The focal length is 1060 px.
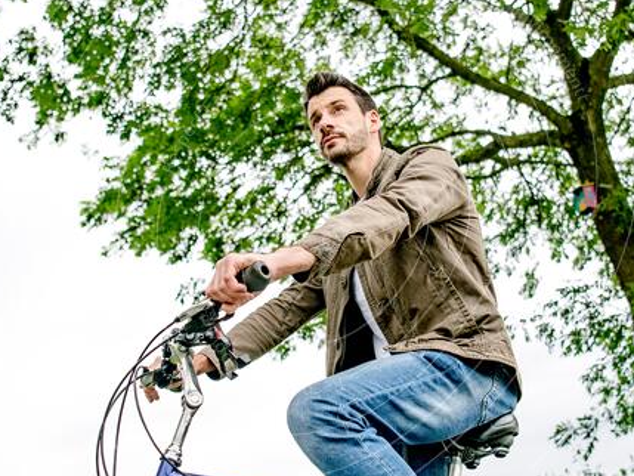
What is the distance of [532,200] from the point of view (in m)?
3.41

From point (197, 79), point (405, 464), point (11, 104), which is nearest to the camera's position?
point (405, 464)

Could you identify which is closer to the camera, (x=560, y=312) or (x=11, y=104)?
(x=11, y=104)

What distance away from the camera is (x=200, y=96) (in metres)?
3.03

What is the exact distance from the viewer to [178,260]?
3014 mm

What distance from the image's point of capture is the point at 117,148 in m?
2.83

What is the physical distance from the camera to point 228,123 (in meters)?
3.07

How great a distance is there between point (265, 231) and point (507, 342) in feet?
5.91

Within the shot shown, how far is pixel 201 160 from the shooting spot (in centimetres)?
310

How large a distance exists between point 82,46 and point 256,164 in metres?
0.65

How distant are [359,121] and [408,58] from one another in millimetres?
1781

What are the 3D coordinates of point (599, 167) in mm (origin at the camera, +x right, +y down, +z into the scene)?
(838, -208, 3136)

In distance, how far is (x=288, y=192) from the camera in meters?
3.23

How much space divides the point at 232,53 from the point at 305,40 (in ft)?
0.78

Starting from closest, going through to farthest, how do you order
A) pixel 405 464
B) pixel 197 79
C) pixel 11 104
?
pixel 405 464 < pixel 11 104 < pixel 197 79

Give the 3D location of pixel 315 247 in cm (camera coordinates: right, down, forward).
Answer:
(0, 1, 122)

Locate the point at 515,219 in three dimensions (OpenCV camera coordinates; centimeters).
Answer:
(64, -6, 341)

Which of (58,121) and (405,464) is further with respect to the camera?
(58,121)

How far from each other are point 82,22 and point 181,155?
0.45 meters

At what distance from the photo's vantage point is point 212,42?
309 cm

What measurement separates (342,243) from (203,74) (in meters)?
1.91

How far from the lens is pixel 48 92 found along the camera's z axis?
268 cm
